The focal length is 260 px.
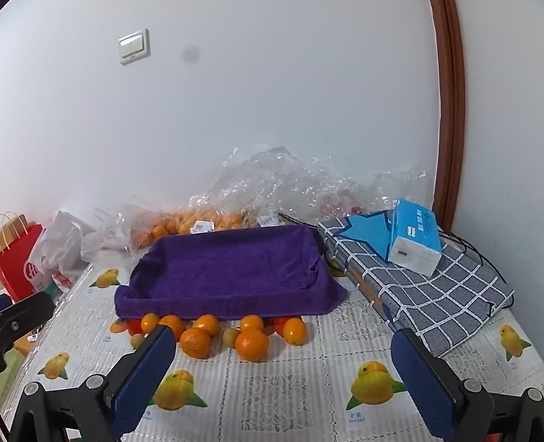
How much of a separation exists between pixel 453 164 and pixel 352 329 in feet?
1.797

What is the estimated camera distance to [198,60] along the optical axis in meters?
0.532

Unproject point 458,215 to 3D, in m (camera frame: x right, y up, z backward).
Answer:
(0.519, 0.034, -0.593)

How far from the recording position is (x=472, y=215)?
0.536 meters

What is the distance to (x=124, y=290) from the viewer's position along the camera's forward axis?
1.244 feet

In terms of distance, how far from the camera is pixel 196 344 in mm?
293

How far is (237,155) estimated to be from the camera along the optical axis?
637 mm

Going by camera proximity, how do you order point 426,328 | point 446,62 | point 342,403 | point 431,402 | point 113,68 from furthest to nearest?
point 113,68
point 446,62
point 426,328
point 342,403
point 431,402

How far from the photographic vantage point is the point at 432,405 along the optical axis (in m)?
0.058

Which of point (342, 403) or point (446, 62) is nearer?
point (342, 403)

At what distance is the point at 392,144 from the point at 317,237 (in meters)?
0.340

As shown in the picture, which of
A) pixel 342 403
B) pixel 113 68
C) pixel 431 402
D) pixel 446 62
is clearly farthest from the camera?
pixel 113 68

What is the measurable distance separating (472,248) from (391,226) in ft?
0.712

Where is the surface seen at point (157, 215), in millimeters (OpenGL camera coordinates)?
(-290, 19, -617)

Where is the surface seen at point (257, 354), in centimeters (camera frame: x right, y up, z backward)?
(-1.9, -16.0, -28.4)

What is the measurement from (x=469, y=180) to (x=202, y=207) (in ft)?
2.314

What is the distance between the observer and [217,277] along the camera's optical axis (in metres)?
0.456

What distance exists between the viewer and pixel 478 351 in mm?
241

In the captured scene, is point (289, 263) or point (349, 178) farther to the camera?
point (349, 178)

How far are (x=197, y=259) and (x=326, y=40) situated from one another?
58.9 centimetres

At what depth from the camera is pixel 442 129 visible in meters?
0.564

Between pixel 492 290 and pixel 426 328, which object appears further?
pixel 492 290

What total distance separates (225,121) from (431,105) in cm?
54.2
